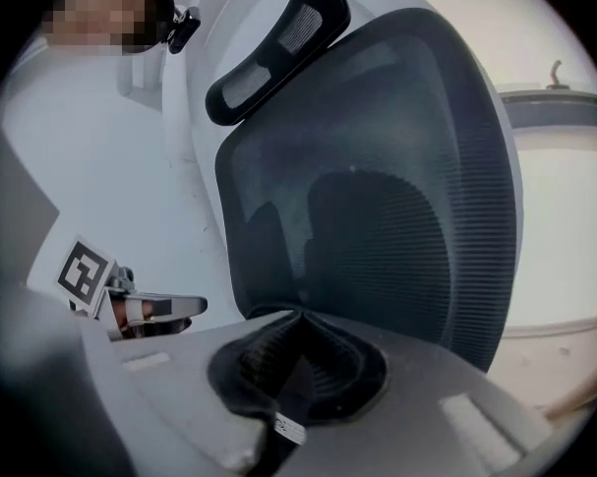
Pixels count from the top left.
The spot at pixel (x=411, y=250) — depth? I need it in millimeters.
109 mm

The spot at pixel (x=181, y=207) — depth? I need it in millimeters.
365 mm

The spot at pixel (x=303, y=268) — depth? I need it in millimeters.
192 mm

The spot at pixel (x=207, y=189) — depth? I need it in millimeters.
418 mm

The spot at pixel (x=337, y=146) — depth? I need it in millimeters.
147 mm

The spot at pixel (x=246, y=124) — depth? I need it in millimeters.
272 mm

